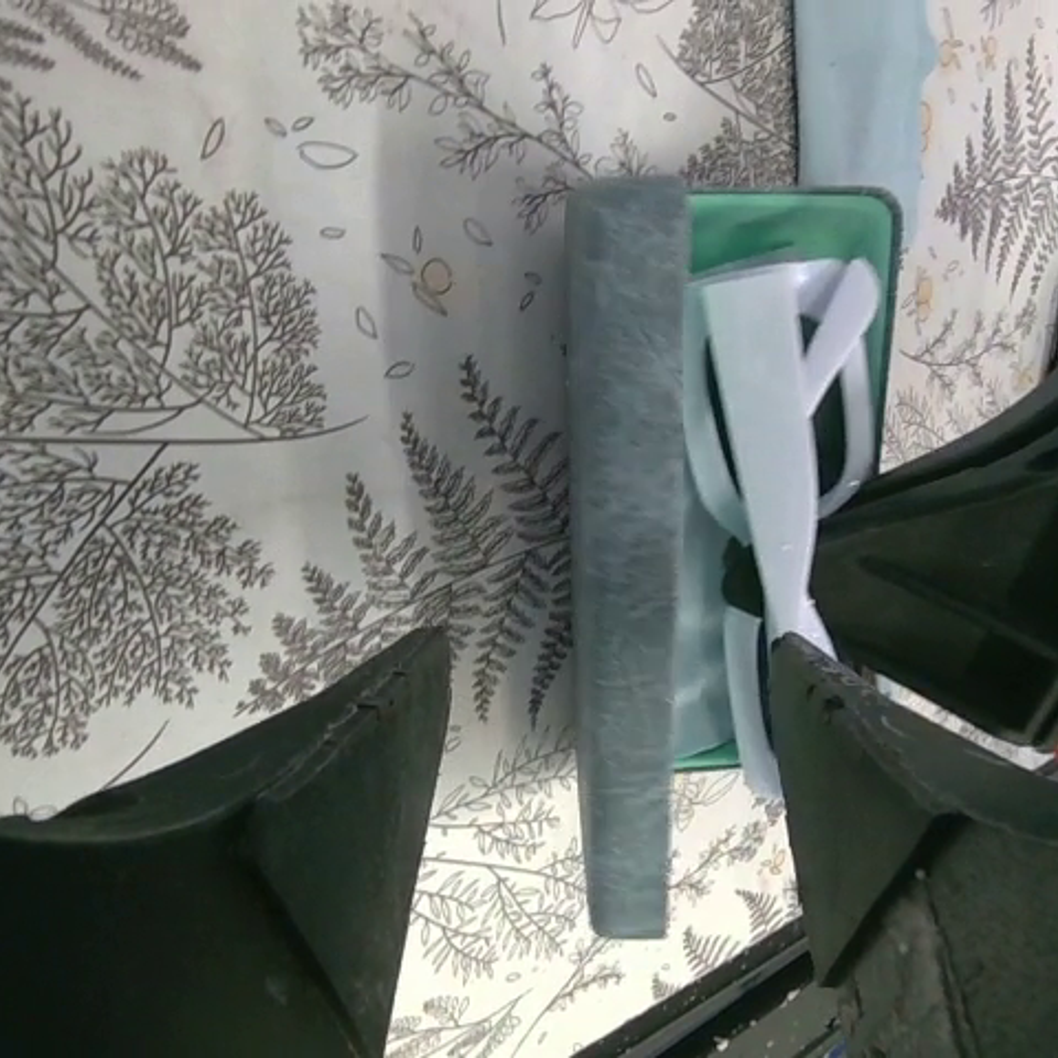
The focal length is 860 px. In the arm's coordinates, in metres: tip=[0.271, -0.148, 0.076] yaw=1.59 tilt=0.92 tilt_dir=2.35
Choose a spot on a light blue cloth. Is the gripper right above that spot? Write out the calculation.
Light blue cloth: pixel (865, 54)
Going straight down, the gripper lands at: (405, 559)
Offset right in the picture ≈ 0.162 m
Offset up in the picture ≈ 0.131 m
Picture right, in the arm's axes = (cos(yaw), sin(yaw)) = (cos(1.59), sin(1.59)) = (-0.019, 1.000)
Picture up, in the arm's axes = (-sin(yaw), cos(yaw)) = (-1.000, -0.019)
Move = offset right × picture right + offset up × picture up = 0.162 × (-0.019, 1.000) + 0.131 × (-1.000, -0.019) = (-0.134, 0.160) m
New position = tip + move = (0.271, -0.148) + (-0.134, 0.160) = (0.137, 0.012) m
Length of the move = √((-0.134)² + 0.160²) = 0.209 m
Lined up (within 0.02 m)? 0.209 ≥ 0.02, so no
